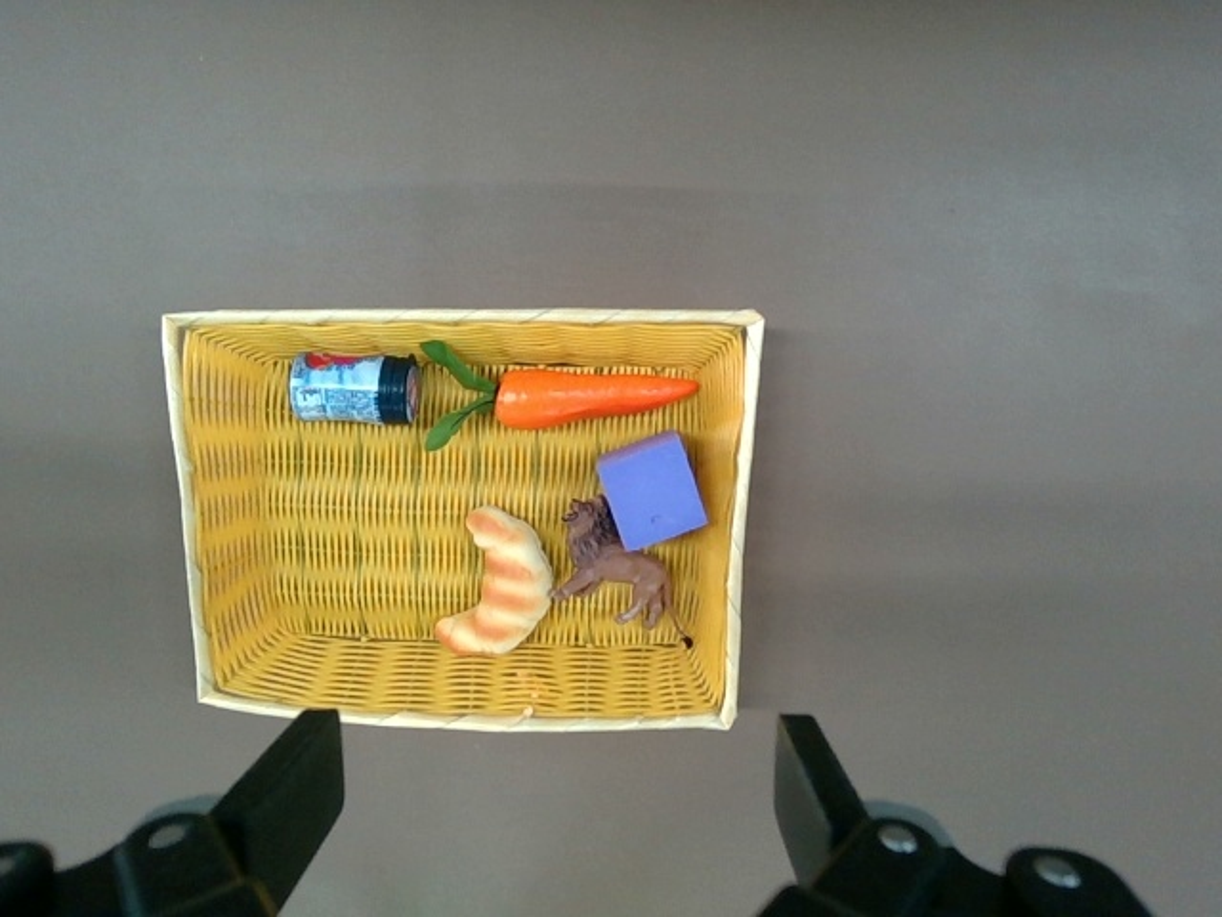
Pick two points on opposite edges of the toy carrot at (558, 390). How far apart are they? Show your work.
Physical span: about 15.5 cm
Opposite edges: (480, 393), (697, 385)
Span in the image = sqrt((697 - 480)^2 + (393 - 385)^2) = 217 px
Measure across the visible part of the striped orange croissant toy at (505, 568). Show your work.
Physical span: about 10.4 cm
Opposite edges: (481, 653), (520, 519)
Span in the image = sqrt((520 - 481)^2 + (653 - 519)^2) = 140 px
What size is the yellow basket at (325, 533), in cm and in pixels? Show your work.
Physical span: about 38.3 cm
Opposite edges: (184, 520), (743, 520)
Span in the image = 743 - 184 = 559 px
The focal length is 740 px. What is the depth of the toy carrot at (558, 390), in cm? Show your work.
Distance = focal length * physical span / span in the image = 740 * 15.5 / 217 = 52.9 cm
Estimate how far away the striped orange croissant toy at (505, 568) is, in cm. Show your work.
Distance = focal length * physical span / span in the image = 740 * 10.4 / 140 = 55.0 cm
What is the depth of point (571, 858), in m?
0.613
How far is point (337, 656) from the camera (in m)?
0.568
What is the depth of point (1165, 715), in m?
0.585
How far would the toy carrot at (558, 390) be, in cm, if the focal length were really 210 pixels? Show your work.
Distance = focal length * physical span / span in the image = 210 * 15.5 / 217 = 15.0 cm
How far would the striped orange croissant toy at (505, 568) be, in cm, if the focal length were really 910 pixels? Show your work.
Distance = focal length * physical span / span in the image = 910 * 10.4 / 140 = 67.6 cm
